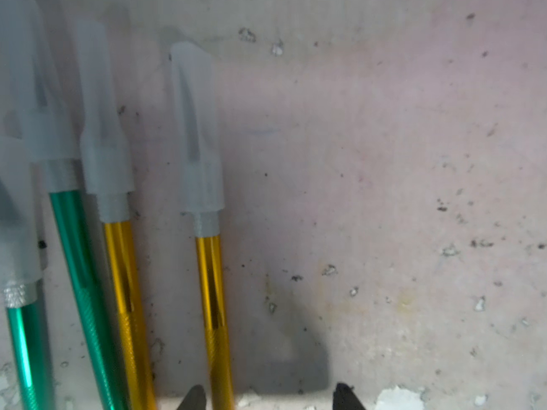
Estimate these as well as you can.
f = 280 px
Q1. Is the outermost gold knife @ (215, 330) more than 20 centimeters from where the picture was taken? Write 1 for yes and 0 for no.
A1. 0

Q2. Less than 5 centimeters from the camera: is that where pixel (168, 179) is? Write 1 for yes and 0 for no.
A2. 0

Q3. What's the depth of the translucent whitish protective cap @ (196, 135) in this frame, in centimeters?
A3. 8.4 centimeters.

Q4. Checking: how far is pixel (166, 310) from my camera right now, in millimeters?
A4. 90 millimeters.

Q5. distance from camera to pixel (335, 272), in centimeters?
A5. 9.0 centimeters.

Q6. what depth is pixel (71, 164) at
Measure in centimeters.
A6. 8.4 centimeters.

